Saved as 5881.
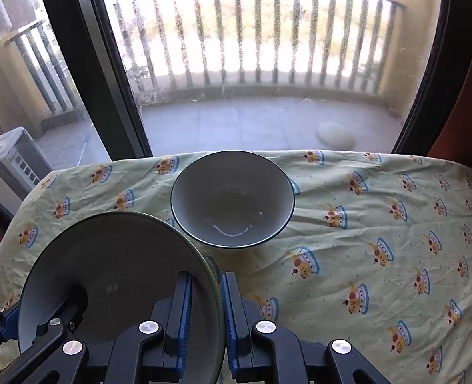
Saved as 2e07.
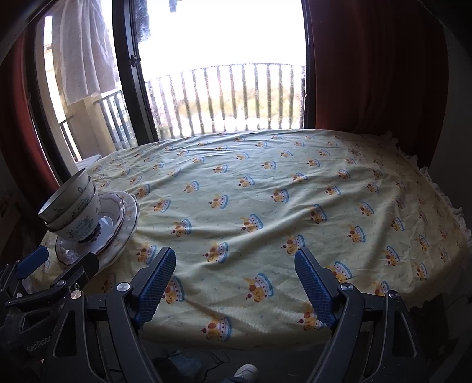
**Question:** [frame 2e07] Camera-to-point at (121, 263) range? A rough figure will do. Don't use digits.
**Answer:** twenty-five centimetres

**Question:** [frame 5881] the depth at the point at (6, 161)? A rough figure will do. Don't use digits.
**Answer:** eighty-eight centimetres

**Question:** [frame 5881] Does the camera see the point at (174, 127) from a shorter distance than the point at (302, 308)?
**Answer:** nope

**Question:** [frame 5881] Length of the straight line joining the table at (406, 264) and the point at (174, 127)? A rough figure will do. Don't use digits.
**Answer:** fifty-five centimetres

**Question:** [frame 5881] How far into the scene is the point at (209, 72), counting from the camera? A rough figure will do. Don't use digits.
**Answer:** forty-nine centimetres

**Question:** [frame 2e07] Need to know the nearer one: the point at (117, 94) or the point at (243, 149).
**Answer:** the point at (243, 149)

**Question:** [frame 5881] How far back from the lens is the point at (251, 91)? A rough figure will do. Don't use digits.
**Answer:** fifty-four centimetres

